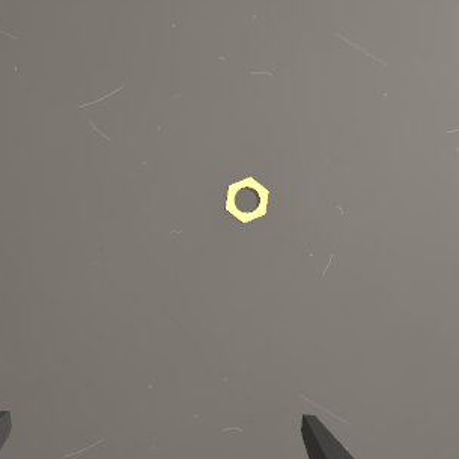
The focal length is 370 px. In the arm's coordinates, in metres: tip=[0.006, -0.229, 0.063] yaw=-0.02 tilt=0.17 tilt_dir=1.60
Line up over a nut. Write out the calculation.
Nut: at (261, 199)
Where the gripper would land: (176, 327)
Gap right in the picture ≈ 0.040 m
Gap up in the picture ≈ 0.067 m
Picture right, in the arm's axes = (cos(yaw), sin(yaw)) = (cos(-0.02), sin(-0.02)) = (1.000, -0.020)
Picture up, in the arm's axes = (-sin(yaw), cos(yaw)) = (0.020, 1.000)
Move = gap right × picture right + gap up × picture up = 0.040 × (1.000, -0.020) + 0.067 × (0.020, 1.000) = (0.041, 0.066) m
New position = tip + move = (0.006, -0.229) + (0.041, 0.066) = (0.047, -0.163) m
Length of the move = √(0.041² + 0.066²) = 0.078 m
Lined up before the move (within 0.02 m)? 0.078 ≥ 0.02, so no
